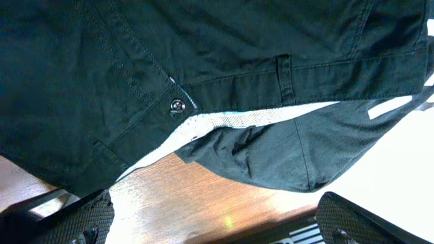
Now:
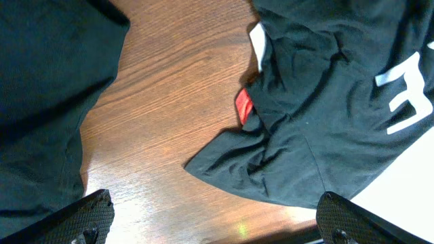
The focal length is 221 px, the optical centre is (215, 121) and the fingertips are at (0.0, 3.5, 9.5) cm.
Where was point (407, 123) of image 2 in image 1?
[389, 108]
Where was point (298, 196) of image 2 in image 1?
[281, 177]
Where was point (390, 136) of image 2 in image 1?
[372, 119]
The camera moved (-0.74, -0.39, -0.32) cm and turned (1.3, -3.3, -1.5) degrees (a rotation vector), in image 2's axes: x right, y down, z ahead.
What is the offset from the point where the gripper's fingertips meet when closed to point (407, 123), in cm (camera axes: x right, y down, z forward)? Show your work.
Match in image 1: (389, 108)
Lens distortion: small
With the camera's turn undone = (389, 108) rotated by (-1.3, 3.3, 1.5) degrees = (411, 117)
Parallax in y = 117 - 123 = -6 px, too small to triangulate
Estimated depth ≈ 24.5 cm
Right of the camera ≈ 21.7 cm
Down from the camera ≈ 0.3 cm
From the fingertips = (right, down, depth) - fingertips = (21.7, 0.3, 24.5) - (0.0, 3.5, 9.5) = (21.7, -3.2, 15.0) cm
Between the fingers? no
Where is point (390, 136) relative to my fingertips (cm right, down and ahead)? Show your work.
Match in image 1: (372, 119)
Lens distortion: small
With the camera's turn undone = (372, 119) rotated by (-1.3, 3.3, 1.5) degrees = (392, 129)
Parallax in y = 129 - 136 = -7 px, too small to triangulate
Estimated depth ≈ 25.6 cm
Right of the camera ≈ 20.7 cm
Down from the camera ≈ 1.8 cm
From the fingertips = (right, down, depth) - fingertips = (20.7, 1.8, 25.6) - (0.0, 3.5, 9.5) = (20.7, -1.7, 16.1) cm
Between the fingers? no
